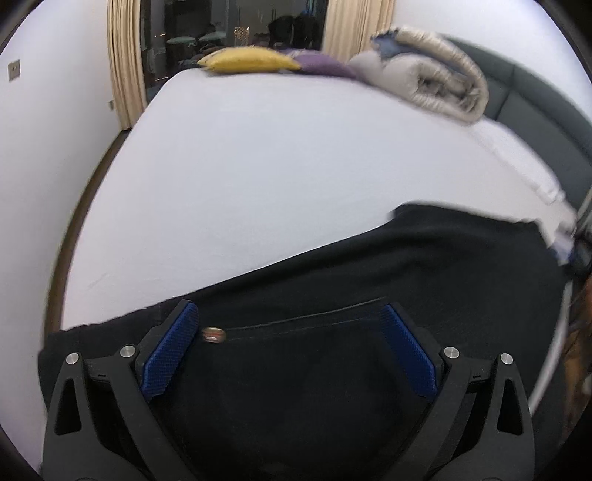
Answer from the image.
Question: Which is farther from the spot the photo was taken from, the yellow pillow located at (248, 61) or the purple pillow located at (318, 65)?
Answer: the purple pillow

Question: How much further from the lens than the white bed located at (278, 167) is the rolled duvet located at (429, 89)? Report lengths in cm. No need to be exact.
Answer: about 51 cm

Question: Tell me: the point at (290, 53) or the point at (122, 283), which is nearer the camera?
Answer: the point at (122, 283)

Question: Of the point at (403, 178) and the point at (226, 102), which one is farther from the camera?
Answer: the point at (226, 102)

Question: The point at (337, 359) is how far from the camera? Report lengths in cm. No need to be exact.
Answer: about 13 cm

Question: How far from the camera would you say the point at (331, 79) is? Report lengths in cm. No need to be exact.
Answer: about 95 cm

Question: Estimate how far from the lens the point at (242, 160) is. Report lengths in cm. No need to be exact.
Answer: about 31 cm

